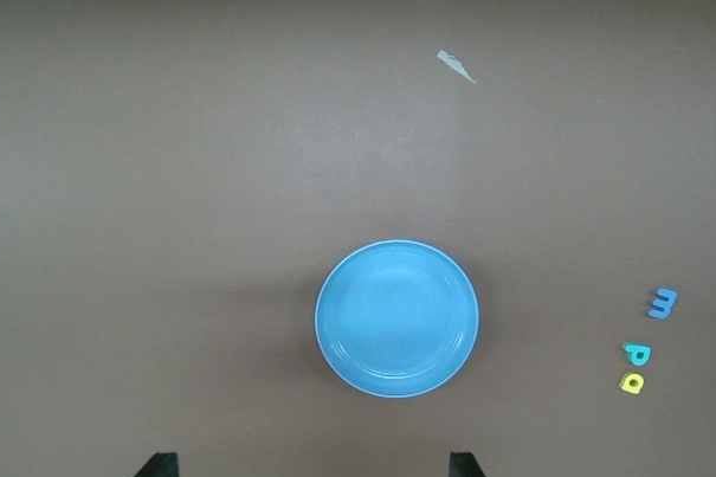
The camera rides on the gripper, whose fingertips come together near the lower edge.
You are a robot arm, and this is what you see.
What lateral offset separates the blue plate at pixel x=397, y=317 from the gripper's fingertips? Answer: right: 7.5 cm
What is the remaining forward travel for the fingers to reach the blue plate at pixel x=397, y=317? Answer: 40.8 cm
